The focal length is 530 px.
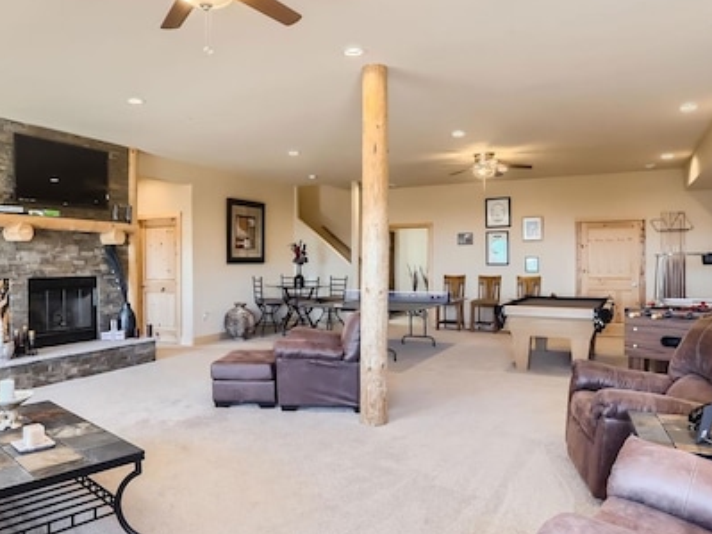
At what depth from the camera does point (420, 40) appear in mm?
3791

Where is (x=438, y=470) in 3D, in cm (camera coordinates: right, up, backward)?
(50, -127, -344)

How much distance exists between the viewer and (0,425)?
8.93 feet

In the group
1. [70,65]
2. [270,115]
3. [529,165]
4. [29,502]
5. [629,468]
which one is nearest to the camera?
[629,468]

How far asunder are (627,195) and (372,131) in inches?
274

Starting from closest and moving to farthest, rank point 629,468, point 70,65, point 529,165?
point 629,468 < point 70,65 < point 529,165

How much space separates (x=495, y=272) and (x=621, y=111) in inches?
202

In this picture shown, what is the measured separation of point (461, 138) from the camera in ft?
22.5

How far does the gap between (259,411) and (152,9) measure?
323 centimetres

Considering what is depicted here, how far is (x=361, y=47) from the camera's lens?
3894 mm

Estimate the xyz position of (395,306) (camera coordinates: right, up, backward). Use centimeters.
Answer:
(52, -54, -757)

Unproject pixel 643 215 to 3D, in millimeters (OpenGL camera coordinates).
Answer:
(4824, 893, -9596)

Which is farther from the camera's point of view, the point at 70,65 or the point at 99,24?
the point at 70,65

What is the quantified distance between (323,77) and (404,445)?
3.01m

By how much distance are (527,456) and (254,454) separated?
1.82m

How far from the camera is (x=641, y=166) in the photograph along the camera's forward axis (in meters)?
9.08

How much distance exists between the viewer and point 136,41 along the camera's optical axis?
11.9 ft

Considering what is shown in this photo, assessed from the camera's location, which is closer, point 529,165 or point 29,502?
point 29,502

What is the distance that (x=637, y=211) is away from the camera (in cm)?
962

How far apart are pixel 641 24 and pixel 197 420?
4.30m

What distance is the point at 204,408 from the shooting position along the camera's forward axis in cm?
467

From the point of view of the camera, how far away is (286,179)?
1003cm

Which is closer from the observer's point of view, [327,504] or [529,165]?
[327,504]
